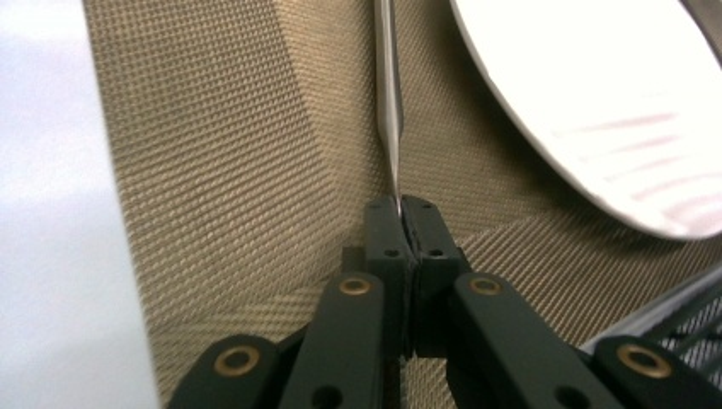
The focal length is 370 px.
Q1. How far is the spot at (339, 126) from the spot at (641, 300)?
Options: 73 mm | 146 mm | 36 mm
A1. 146 mm

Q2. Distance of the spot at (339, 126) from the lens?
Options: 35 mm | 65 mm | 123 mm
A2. 123 mm

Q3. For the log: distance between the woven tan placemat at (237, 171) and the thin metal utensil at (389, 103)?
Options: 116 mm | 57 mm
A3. 57 mm

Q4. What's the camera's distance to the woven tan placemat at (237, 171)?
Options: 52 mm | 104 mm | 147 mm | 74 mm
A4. 104 mm

